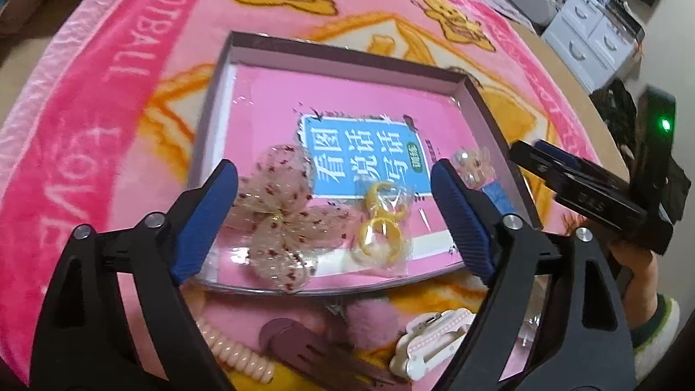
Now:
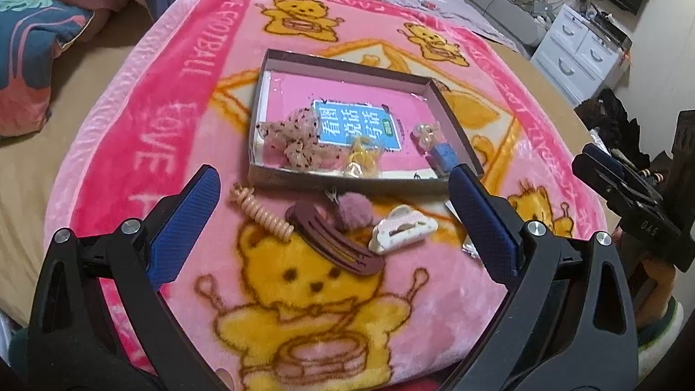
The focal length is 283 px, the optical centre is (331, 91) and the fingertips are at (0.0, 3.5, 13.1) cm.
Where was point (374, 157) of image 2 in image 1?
[400, 219]
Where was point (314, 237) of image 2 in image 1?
[308, 372]
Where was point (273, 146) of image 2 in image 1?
[233, 228]
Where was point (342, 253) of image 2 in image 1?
[350, 384]
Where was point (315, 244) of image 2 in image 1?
[310, 377]
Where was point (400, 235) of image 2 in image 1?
[439, 357]
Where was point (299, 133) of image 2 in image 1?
[276, 200]
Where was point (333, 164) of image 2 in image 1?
[335, 244]
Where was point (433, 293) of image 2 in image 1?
out of view
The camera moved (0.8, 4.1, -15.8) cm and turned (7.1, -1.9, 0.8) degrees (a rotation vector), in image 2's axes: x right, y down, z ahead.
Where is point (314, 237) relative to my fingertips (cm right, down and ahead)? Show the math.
Match in image 1: (308, 372)
Lens distortion: too large to triangulate
Estimated depth ≈ 24.1 cm
Right of the camera ≈ -1.6 cm
Down from the camera ≈ 13.7 cm
Offset = (right, down, depth) − fingertips = (-1.6, 13.7, 24.1) − (0.0, 3.5, 13.1) = (-1.6, 10.2, 11.0) cm
Between the fingers? no
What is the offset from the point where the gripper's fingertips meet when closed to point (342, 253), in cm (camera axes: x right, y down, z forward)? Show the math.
Match in image 1: (350, 384)
Lens distortion: too large to triangulate
Estimated depth ≈ 24.0 cm
Right of the camera ≈ 1.1 cm
Down from the camera ≈ 15.6 cm
Offset = (right, down, depth) − fingertips = (1.1, 15.6, 24.0) − (0.0, 3.5, 13.1) = (1.1, 12.1, 10.9) cm
Between the fingers? no
